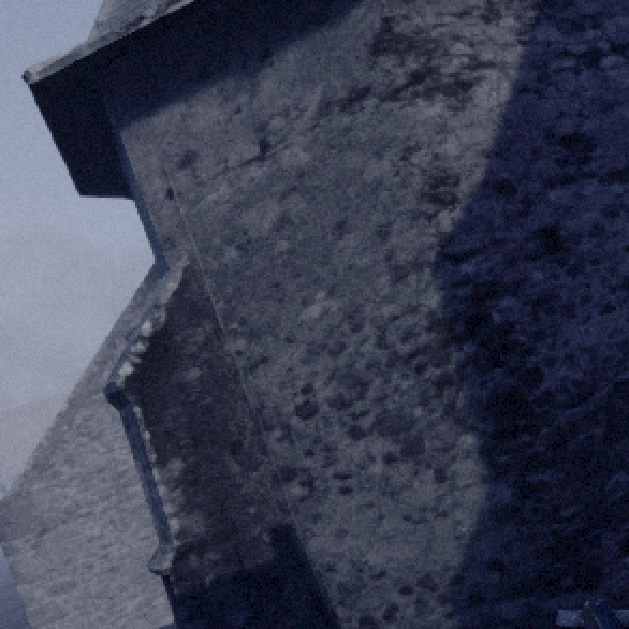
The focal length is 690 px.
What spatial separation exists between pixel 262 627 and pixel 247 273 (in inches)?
145

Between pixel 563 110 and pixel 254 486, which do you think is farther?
pixel 254 486

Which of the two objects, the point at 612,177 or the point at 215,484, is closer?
the point at 612,177

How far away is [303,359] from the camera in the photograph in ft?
23.9

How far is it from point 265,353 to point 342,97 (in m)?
2.72

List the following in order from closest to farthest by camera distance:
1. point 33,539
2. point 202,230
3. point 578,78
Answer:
point 578,78 < point 202,230 < point 33,539

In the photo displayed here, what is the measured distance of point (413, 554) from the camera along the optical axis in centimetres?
688

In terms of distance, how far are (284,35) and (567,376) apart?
14.3ft

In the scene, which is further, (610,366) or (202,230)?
(202,230)

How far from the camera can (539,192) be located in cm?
656

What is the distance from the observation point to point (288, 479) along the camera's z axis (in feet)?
24.6

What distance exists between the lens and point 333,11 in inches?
268

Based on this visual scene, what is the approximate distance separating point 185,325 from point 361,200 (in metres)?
2.33

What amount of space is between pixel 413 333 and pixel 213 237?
2.44 meters

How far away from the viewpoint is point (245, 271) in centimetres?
754

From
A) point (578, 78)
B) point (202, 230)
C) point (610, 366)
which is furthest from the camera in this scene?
point (202, 230)

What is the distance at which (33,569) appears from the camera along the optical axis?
13.5 meters

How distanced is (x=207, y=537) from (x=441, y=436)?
2592mm

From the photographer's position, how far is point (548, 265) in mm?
6452

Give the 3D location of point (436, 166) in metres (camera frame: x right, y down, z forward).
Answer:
(1.18, -1.39, 6.44)

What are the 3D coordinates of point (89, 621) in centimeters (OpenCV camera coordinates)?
(-401, 570, 1358)

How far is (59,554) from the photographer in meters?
13.7

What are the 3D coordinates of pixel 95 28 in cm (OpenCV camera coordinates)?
(-228, -310, 827)
